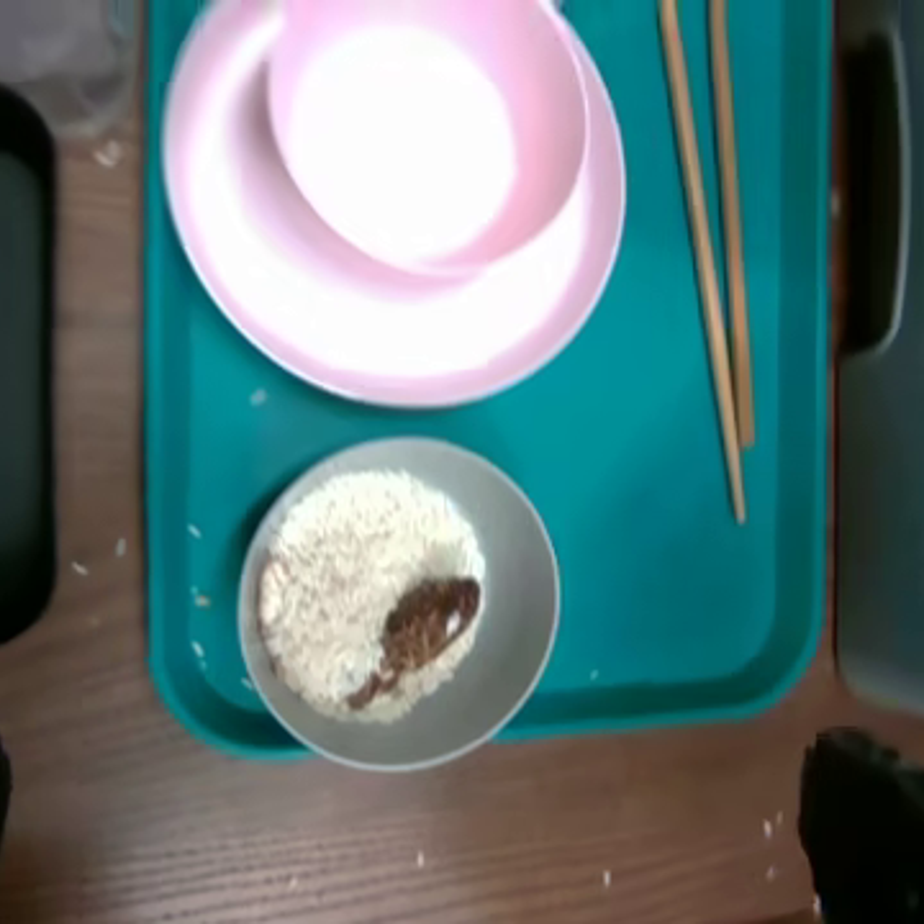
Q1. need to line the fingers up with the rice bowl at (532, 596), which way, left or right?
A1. Right.

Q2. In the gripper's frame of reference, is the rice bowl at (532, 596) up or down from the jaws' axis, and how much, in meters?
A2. Down: 0.119 m.

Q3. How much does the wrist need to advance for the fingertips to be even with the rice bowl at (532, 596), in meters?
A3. 0.202 m.

